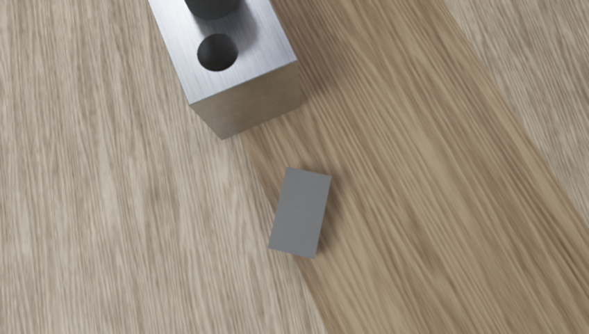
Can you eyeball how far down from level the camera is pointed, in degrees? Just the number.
79

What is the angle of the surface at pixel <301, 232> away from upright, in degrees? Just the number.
90

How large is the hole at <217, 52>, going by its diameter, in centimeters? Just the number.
2.7

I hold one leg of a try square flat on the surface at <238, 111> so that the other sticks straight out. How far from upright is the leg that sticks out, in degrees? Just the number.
90

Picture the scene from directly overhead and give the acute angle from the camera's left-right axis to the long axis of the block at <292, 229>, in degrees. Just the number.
77

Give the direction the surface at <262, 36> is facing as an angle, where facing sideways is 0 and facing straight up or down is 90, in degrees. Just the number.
90

